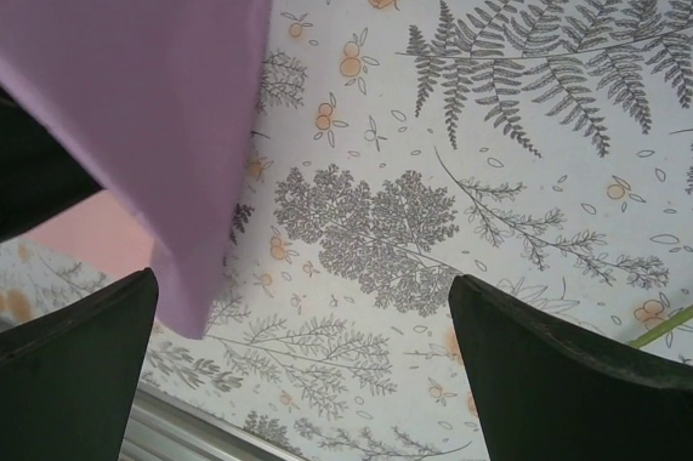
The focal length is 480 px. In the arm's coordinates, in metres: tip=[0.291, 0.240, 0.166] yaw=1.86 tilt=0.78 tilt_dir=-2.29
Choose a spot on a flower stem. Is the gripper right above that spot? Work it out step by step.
Flower stem: at (670, 323)
Going straight down, the gripper lands at: (427, 202)
Gap right in the image ≈ 0.122 m
Gap up in the image ≈ -0.046 m
Image right, in the arm's axes = (cos(yaw), sin(yaw)) = (cos(1.86), sin(1.86)) = (-0.285, 0.958)
Image up, in the arm's axes = (-sin(yaw), cos(yaw)) = (-0.958, -0.285)
Move = gap right × image right + gap up × image up = 0.122 × (-0.285, 0.958) + (-0.046) × (-0.958, -0.285) = (0.009, 0.130) m
Goal = tip + move = (0.291, 0.240) + (0.009, 0.130) = (0.300, 0.370) m
Distance to move = √(0.009² + 0.130²) = 0.130 m
Lined up (within 0.02 m)? 0.130 ≥ 0.02, so no
